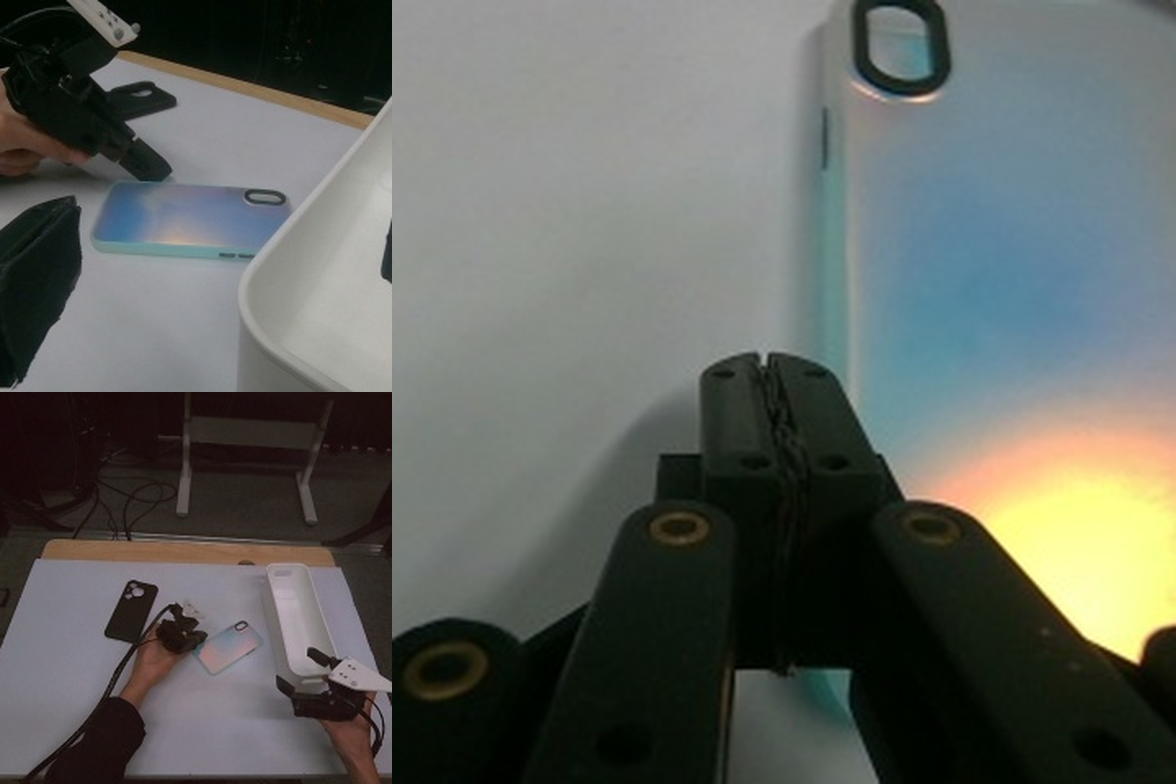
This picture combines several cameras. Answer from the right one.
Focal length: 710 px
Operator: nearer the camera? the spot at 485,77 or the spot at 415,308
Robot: the spot at 415,308
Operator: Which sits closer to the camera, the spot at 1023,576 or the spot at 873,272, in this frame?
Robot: the spot at 1023,576
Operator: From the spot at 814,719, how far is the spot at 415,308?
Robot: about 9.1 centimetres
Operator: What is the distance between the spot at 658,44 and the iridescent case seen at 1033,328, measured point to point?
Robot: about 9.8 centimetres
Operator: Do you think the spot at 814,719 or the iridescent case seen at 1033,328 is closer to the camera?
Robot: the spot at 814,719
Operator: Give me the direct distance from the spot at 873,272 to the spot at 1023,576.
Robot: about 7.7 centimetres
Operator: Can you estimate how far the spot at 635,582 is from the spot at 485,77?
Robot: about 12.4 centimetres
